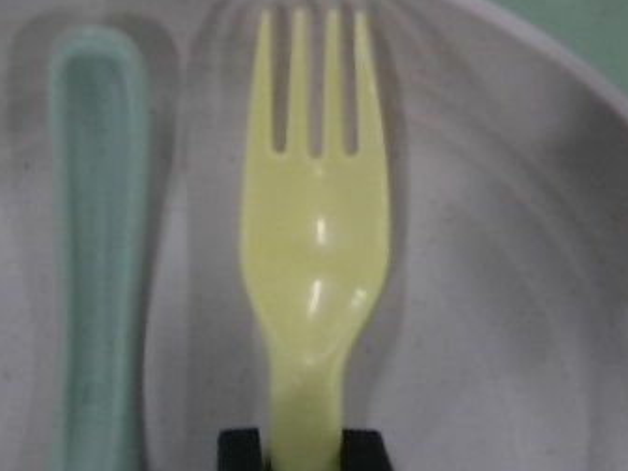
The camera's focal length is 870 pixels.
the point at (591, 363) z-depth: 6.6 inches
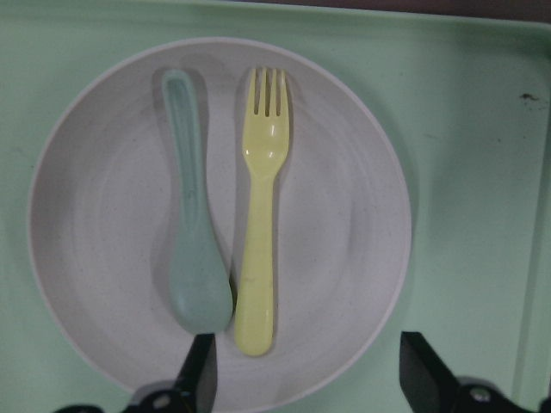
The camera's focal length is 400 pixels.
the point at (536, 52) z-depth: 8.9 inches
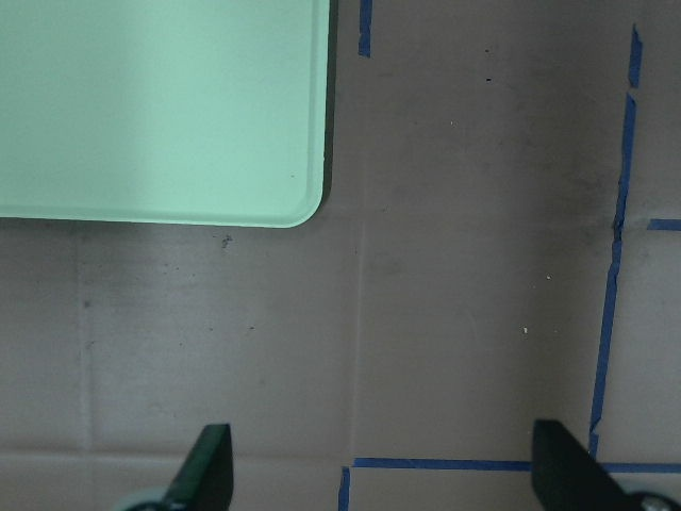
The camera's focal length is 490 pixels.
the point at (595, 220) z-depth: 17.5 inches
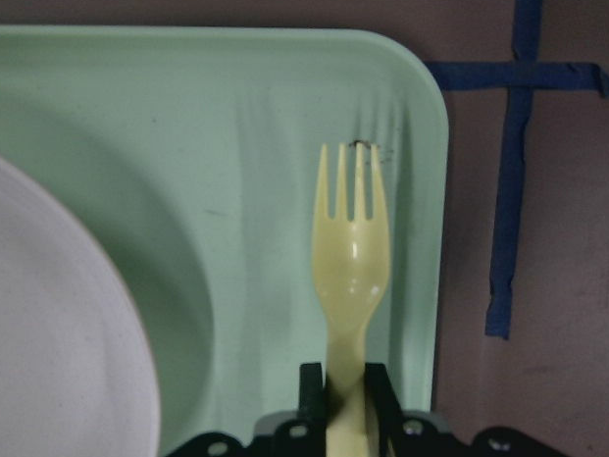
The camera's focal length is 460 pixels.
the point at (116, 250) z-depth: 6.8 inches
